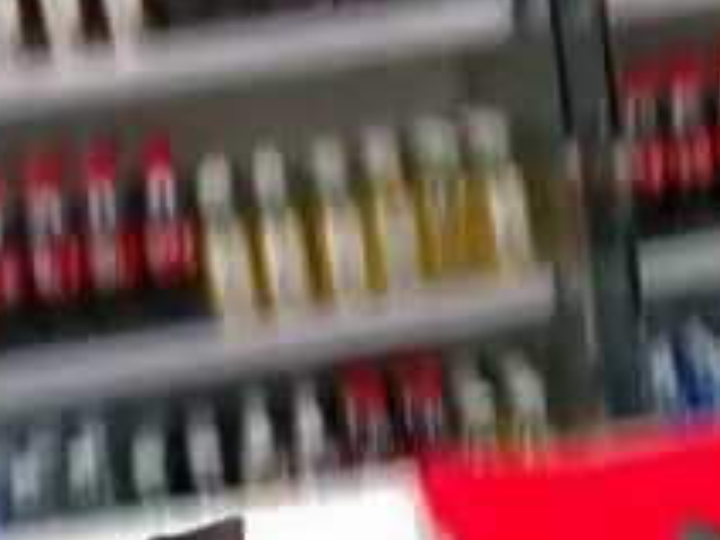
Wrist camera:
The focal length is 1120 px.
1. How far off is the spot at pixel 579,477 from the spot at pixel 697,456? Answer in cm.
Approx. 4.9 centimetres.
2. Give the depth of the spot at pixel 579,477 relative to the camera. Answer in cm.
Approx. 44.1 centimetres.
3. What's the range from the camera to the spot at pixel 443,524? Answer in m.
Approx. 0.423 metres.
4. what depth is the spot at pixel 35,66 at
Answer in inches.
Approx. 42.9 inches.
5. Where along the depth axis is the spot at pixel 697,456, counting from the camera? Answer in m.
Approx. 0.443 metres.
